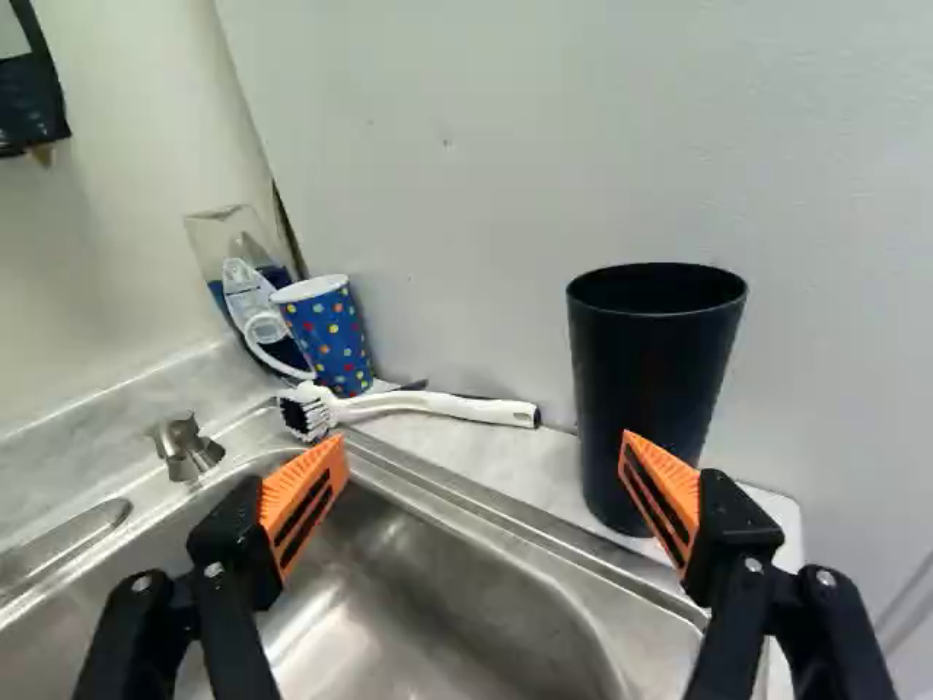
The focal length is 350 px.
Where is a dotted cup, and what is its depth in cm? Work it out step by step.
Position in the image: (324, 336)
Opposite edges: (299, 349), (363, 325)
Size in pixels = sqrt((363 - 299)^2 + (349 - 325)^2) = 68 px
True size ≈ 7.7 cm
Distance = focal length * true size / size in pixels = 350 * 7.7 / 68 = 39.6 cm
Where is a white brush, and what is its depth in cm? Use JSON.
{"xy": [439, 407], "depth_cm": 38.0}
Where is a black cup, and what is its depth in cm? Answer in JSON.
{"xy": [649, 366], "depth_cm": 16.7}
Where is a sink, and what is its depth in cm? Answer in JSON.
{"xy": [424, 614], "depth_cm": 36.7}
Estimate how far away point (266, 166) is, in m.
0.460
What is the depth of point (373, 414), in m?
0.406
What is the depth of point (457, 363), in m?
0.387
